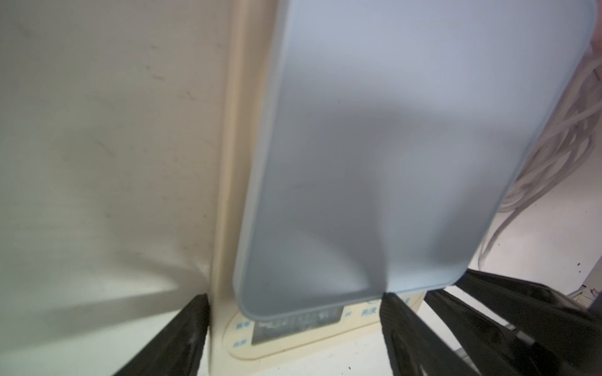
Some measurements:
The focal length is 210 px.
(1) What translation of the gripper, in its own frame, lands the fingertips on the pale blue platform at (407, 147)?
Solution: right 3.8 cm; up 6.6 cm; forward 0.9 cm
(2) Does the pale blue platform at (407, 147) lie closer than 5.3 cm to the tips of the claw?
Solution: no
